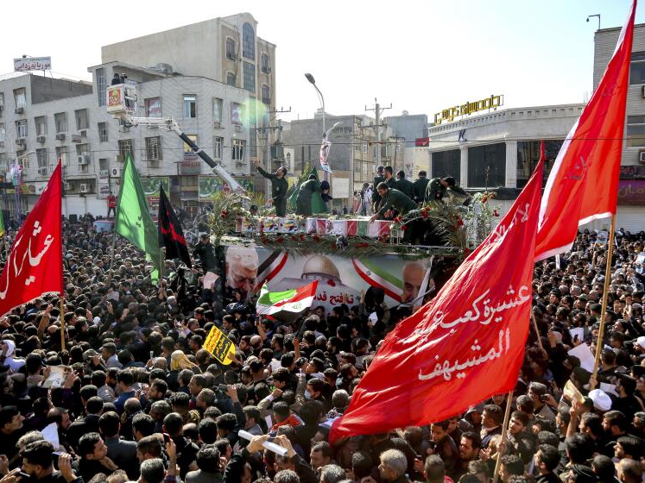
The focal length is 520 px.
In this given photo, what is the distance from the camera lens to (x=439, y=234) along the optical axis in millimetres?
10048

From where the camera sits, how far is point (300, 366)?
668 centimetres

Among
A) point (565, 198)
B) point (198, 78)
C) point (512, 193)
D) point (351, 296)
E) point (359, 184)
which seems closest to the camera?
point (565, 198)

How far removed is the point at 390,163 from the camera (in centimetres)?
5265

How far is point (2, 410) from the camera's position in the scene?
4612mm

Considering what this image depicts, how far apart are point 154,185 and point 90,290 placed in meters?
23.8

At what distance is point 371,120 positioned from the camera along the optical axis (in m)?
50.0

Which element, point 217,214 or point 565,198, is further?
point 217,214

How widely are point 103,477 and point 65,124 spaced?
132ft

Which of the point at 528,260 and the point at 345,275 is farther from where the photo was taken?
the point at 345,275

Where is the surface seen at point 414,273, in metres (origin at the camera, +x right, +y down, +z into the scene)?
(1.85, 0.65, 10.38)

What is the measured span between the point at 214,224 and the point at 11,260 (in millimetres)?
6117

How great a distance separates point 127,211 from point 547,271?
11051mm

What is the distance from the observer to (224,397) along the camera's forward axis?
17.7ft

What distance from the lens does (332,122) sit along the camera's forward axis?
45.7m

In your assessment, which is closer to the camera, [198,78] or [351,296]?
[351,296]

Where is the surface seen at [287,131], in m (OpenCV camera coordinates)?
(-3.22, -10.29, 48.41)

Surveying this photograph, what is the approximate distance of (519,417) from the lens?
4576 millimetres

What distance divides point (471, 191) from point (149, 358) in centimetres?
2508

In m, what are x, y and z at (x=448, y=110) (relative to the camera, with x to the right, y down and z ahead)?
(7.99, -8.29, 32.94)

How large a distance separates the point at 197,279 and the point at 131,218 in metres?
2.43

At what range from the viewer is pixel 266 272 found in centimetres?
1223

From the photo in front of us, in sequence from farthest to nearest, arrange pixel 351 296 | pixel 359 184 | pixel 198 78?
pixel 359 184 > pixel 198 78 > pixel 351 296
